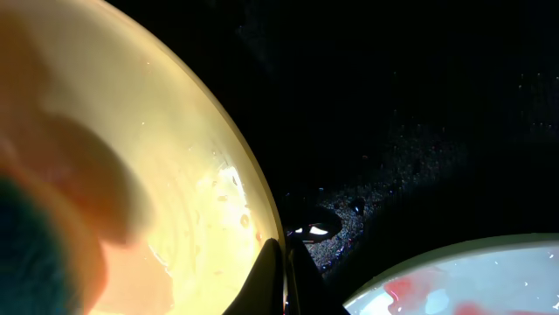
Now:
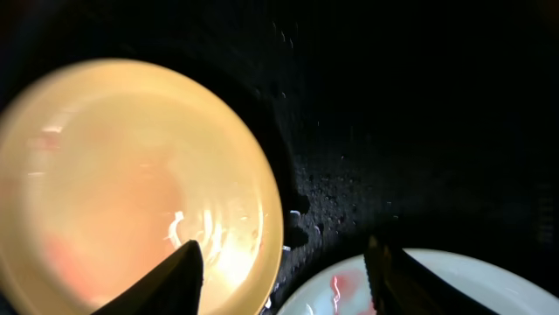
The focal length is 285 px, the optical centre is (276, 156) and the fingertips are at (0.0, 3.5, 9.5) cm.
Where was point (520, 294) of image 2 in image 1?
out of view
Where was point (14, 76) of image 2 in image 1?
out of view
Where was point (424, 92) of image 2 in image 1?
out of view
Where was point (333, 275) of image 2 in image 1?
[390, 280]
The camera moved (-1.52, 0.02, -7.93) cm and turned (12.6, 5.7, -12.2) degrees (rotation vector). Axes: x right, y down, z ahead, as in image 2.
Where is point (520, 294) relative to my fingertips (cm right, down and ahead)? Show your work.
In image 1: out of view, so can't triangulate
Estimated depth ~ 15.1 cm
Right of the camera ~ 13.1 cm
Down from the camera ~ 7.4 cm
Offset = (right, down, depth) - fingertips = (13.1, 7.4, 15.1) - (0.0, 3.5, 9.5) = (13.1, 3.9, 5.6) cm
Between the fingers? no
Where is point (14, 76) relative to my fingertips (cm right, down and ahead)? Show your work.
In image 1: out of view, so can't triangulate
Estimated depth ~ 19.4 cm
Right of the camera ~ -18.1 cm
Down from the camera ~ -5.5 cm
Offset = (right, down, depth) - fingertips = (-18.1, -5.5, 19.4) - (0.0, 3.5, 9.5) = (-18.1, -9.0, 9.9) cm
Between the fingers? no
